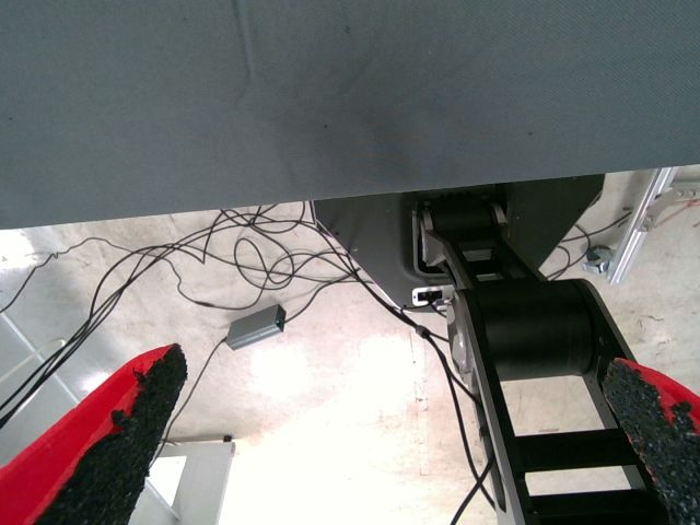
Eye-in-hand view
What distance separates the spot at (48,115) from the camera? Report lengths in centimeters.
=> 20.7 cm.
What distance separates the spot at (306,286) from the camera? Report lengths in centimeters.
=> 140.3 cm.
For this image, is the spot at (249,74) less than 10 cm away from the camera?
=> No.
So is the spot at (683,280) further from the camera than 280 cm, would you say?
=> No.
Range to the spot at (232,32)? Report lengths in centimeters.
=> 18.8 cm.
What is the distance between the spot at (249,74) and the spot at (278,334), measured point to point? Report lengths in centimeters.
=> 140.2 cm.
